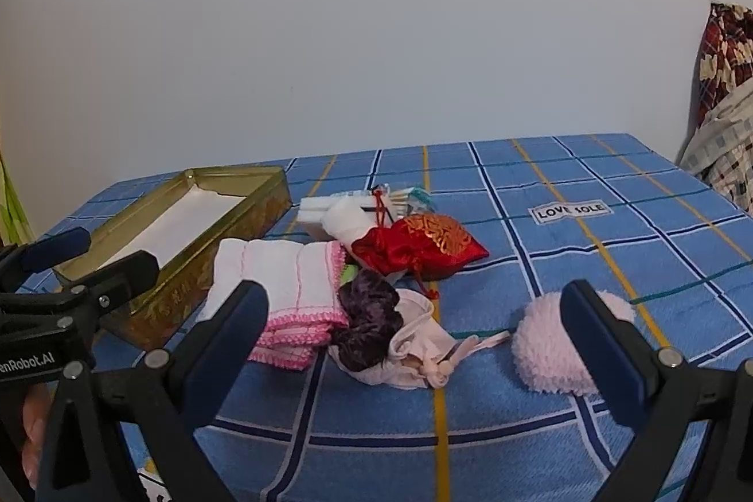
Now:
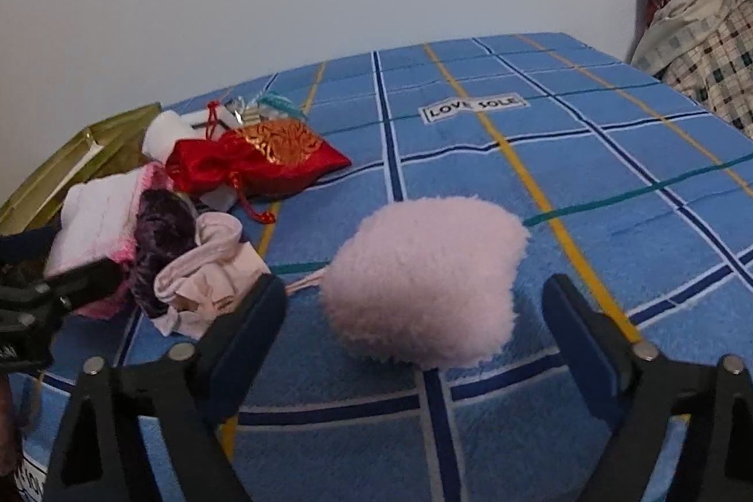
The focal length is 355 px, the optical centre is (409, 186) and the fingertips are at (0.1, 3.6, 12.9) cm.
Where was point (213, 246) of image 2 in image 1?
[422, 319]
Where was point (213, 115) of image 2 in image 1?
[380, 202]
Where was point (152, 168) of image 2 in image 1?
[339, 246]
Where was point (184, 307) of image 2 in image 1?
[406, 363]
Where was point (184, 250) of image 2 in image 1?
[402, 321]
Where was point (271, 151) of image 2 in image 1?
[445, 245]
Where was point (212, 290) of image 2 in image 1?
[427, 350]
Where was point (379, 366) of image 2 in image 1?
[549, 396]
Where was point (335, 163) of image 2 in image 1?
[478, 254]
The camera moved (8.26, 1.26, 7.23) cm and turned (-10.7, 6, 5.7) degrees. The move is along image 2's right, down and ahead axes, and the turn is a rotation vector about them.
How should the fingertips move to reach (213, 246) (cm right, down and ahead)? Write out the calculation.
Match in image 1: (422, 319)
Lens distortion: too large to triangulate
Depth ≈ 14.4 cm
Right of the camera ≈ -9.1 cm
Down from the camera ≈ 2.8 cm
Offset = (right, down, depth) - fingertips = (-9.1, 2.8, 14.4) - (0.1, 3.6, 12.9) = (-9.2, -0.8, 1.5) cm
Between the fingers? no
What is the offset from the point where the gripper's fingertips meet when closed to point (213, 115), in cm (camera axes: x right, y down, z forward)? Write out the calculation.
Match in image 1: (380, 202)
Lens distortion: too large to triangulate
Depth ≈ 21.2 cm
Right of the camera ≈ -13.5 cm
Down from the camera ≈ -4.9 cm
Offset = (right, down, depth) - fingertips = (-13.5, -4.9, 21.2) - (0.1, 3.6, 12.9) = (-13.6, -8.5, 8.3) cm
Between the fingers? no
